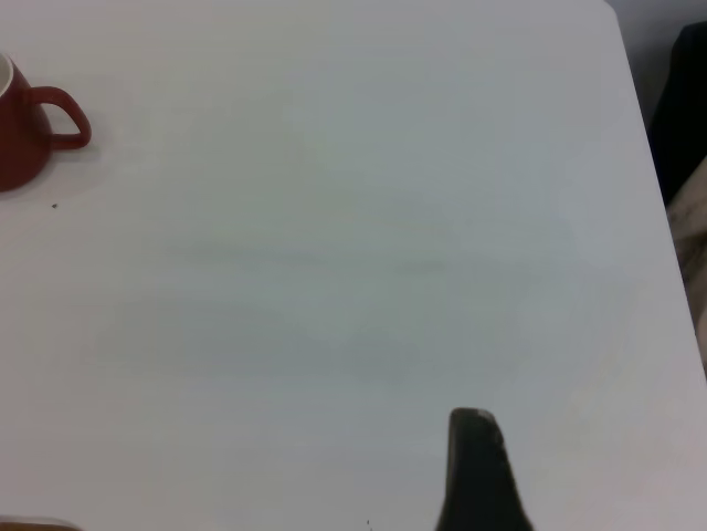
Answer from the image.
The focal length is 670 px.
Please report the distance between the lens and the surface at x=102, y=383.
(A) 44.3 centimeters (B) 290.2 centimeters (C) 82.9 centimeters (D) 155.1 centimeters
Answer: A
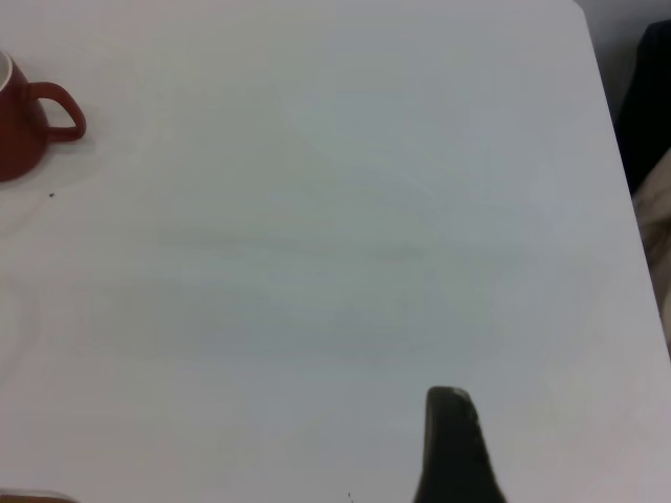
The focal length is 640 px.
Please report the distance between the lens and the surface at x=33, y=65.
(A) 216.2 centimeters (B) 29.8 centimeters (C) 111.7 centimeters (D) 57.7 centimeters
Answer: D
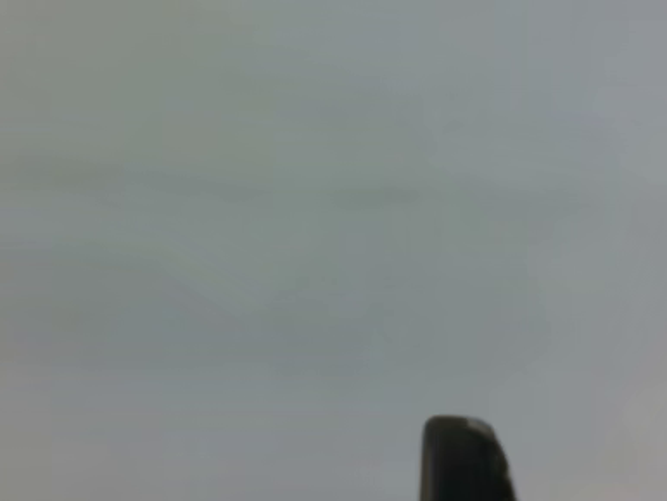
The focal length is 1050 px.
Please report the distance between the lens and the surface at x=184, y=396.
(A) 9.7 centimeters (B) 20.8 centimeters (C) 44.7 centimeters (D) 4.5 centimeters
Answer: C
